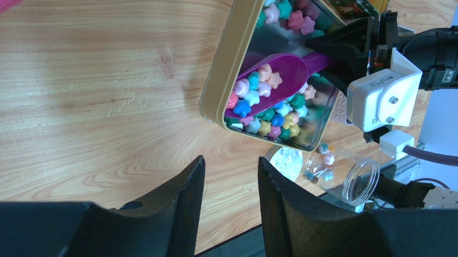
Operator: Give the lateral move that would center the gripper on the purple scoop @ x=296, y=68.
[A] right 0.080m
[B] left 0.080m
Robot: A
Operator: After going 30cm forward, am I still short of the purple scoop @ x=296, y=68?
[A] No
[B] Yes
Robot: A
